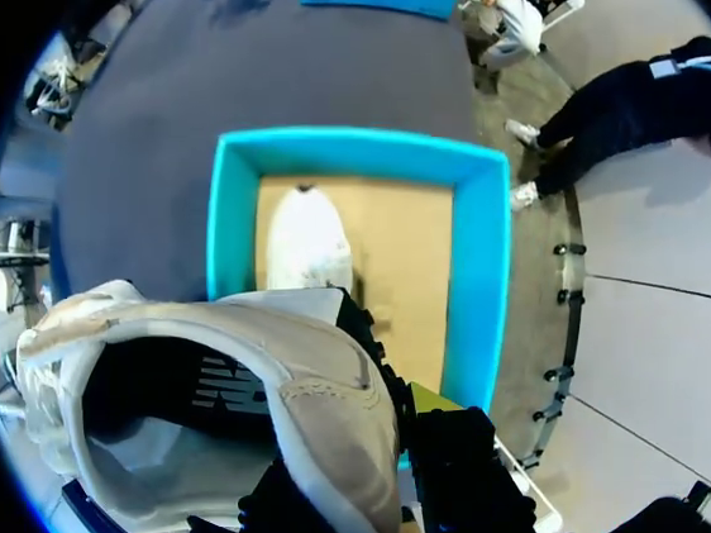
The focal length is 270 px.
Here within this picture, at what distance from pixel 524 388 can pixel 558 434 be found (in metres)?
0.599

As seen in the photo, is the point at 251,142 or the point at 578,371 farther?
the point at 578,371

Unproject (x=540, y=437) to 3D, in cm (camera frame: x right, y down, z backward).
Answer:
(137.5, 129.3, -134.2)

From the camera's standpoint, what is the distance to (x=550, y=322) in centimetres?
127.3

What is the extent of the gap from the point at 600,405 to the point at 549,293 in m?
0.816

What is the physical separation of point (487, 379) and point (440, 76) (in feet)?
1.590

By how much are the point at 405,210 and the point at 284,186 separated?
17.6cm

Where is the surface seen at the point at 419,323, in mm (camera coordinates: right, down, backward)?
(95, 85, -384)

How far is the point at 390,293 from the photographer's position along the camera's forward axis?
0.378 m

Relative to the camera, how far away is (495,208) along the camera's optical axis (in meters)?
0.262

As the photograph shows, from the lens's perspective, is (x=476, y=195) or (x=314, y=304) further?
(x=476, y=195)

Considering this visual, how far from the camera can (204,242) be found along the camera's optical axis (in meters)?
0.356

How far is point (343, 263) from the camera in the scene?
0.298 meters

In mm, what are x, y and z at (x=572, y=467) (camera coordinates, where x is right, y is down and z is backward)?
(1457, 1387, -959)

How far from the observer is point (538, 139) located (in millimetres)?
1090

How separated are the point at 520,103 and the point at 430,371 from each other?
166.5 cm

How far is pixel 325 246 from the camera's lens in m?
0.299

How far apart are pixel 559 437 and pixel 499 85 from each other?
2.417 metres

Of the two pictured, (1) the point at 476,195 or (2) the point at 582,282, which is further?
(2) the point at 582,282

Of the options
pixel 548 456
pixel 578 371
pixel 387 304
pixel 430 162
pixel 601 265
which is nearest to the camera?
pixel 430 162

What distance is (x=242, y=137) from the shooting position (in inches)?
8.71

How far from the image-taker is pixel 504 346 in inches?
48.66

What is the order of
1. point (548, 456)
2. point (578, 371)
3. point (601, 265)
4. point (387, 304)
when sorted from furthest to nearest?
point (548, 456) > point (578, 371) > point (601, 265) > point (387, 304)
